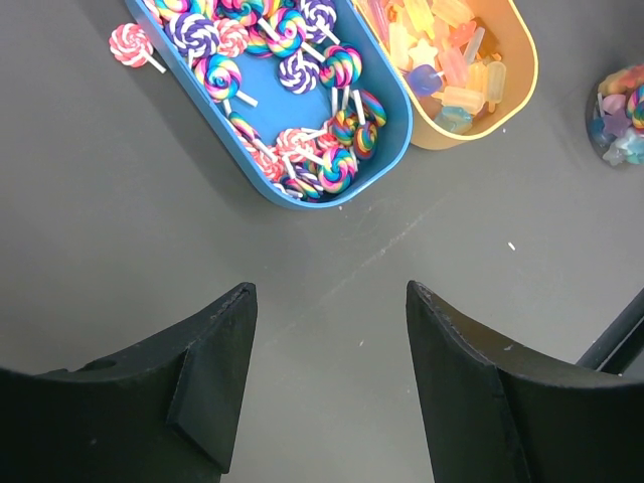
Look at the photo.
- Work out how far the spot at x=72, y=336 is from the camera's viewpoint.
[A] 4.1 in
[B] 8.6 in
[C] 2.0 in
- B
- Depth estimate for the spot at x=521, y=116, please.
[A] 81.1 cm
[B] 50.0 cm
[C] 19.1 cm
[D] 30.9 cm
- D
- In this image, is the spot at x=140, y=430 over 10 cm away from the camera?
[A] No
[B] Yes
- A
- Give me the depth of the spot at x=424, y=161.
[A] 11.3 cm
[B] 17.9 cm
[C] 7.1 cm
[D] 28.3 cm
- D
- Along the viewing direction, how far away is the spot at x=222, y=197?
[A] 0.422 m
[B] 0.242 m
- B
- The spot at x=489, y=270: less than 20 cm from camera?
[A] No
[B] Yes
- A
